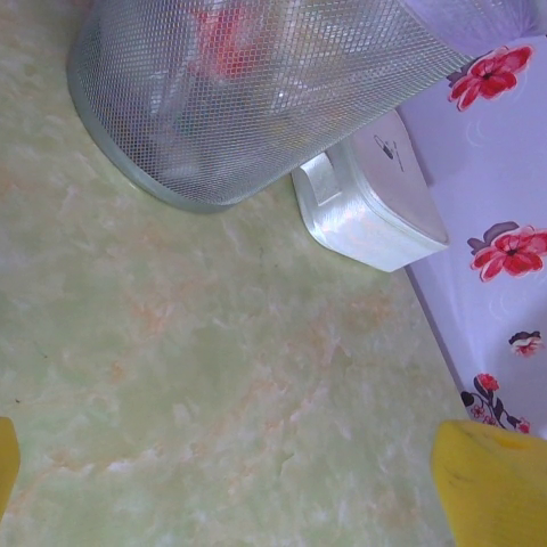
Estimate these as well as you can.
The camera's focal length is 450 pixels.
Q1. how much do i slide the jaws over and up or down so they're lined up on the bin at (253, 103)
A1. Move 18 mm right and 24 mm up to align with the bin at (253, 103).

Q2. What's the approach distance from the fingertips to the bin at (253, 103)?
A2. Looks like 264 mm.

